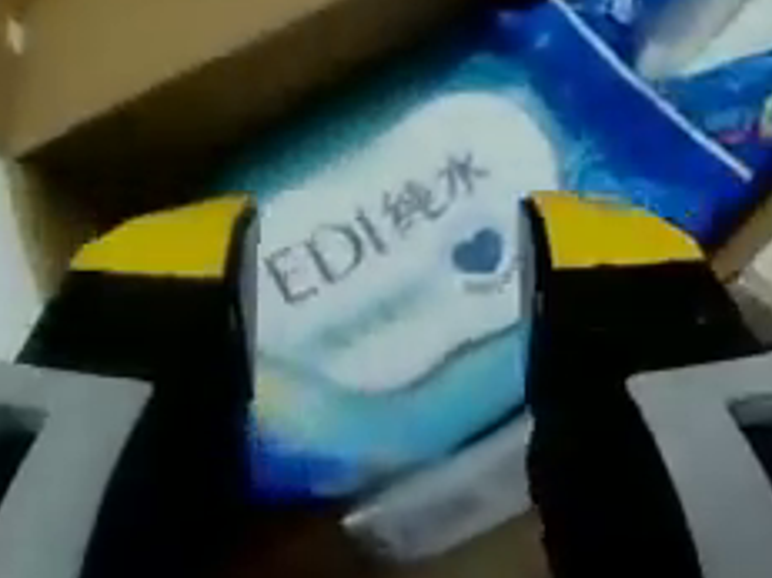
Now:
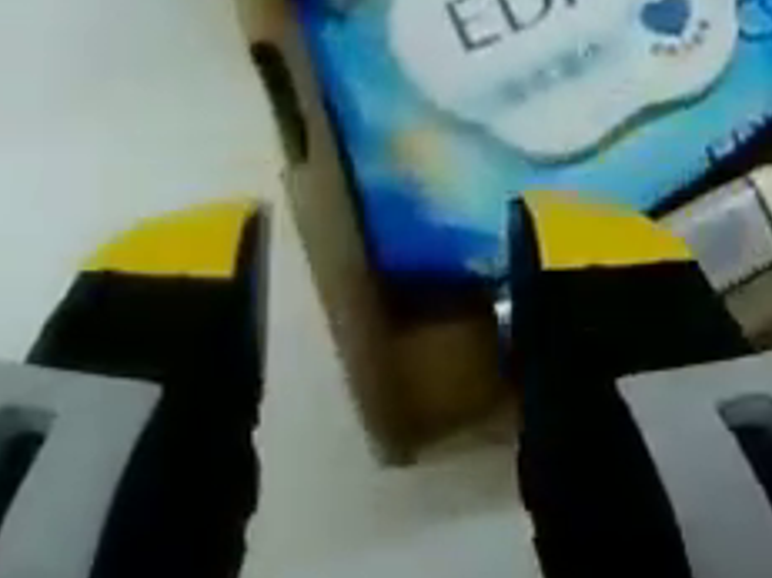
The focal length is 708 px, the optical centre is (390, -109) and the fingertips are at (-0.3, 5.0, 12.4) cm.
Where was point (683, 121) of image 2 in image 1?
[500, 353]
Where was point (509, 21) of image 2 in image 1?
[324, 274]
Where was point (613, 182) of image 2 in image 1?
[438, 413]
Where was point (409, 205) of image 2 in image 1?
[259, 439]
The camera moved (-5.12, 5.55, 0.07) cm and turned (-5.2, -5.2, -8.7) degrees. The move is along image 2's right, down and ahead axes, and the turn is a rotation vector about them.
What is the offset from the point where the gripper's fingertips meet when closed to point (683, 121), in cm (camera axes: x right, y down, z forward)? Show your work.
In image 1: (500, 353)
Lens distortion: too large to triangulate
Depth: about 17.6 cm
Right of the camera: about 8.1 cm
Down from the camera: about 6.4 cm
From the fingertips = (right, down, depth) - fingertips = (8.1, 6.4, 17.6) - (-0.3, 5.0, 12.4) = (8.4, 1.4, 5.2) cm
Between the fingers? no
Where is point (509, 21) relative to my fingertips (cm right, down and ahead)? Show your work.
In image 1: (324, 274)
Lens distortion: too large to triangulate
Depth: about 19.7 cm
Right of the camera = (x - centre x) * depth / focal length = (509 - 390) * 19.7 / 708 = 3.3 cm
Down from the camera = (y - centre y) * depth / focal length = (21 - (-109)) * 19.7 / 708 = 3.6 cm
From the fingertips = (right, down, depth) - fingertips = (3.3, 3.6, 19.7) - (-0.3, 5.0, 12.4) = (3.6, -1.4, 7.3) cm
Between the fingers? no
